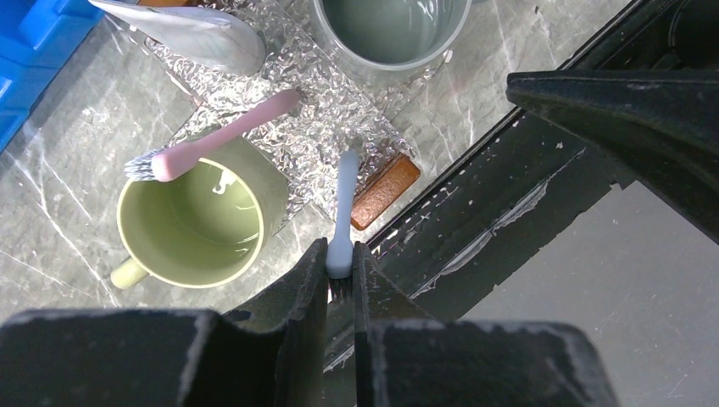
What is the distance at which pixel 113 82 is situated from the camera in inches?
11.21

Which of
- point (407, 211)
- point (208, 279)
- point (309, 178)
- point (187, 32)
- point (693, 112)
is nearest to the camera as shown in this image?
point (693, 112)

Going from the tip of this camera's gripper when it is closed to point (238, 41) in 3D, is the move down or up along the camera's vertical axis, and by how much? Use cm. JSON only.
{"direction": "up", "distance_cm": 9.0}

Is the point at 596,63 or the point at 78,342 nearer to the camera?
the point at 78,342

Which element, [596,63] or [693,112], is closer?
[693,112]

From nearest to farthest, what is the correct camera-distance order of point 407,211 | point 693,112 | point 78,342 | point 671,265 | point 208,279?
point 78,342
point 693,112
point 208,279
point 407,211
point 671,265

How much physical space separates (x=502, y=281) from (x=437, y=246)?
0.255 feet

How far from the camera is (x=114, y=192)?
0.310 meters

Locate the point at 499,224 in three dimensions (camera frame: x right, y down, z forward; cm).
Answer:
(13.2, 1.7, 34.0)

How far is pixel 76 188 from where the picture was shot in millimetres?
306

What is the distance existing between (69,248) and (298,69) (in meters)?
0.258

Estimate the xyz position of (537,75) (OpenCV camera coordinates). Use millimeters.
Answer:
(47, -34, 95)

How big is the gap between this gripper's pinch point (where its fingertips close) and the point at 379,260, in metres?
0.200

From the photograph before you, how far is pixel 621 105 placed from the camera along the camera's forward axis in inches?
2.93

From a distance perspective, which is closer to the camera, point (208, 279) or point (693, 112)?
point (693, 112)

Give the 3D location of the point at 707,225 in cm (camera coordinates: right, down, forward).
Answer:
(8.7, 0.5, 9.0)

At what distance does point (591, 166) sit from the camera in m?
0.330

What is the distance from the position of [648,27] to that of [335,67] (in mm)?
258

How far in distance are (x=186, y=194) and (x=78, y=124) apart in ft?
0.331

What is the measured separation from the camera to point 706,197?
8.9 cm

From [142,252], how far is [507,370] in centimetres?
26.0

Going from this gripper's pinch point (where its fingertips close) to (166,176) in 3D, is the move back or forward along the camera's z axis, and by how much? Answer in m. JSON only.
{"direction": "back", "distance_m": 0.027}

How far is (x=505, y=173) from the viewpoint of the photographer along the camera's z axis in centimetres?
32.9

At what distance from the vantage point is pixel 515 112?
0.316 metres

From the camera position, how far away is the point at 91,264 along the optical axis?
0.327m

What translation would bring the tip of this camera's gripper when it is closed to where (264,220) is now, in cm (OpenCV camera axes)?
(-5.4, -0.8, 8.4)

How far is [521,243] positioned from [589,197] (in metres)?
0.075
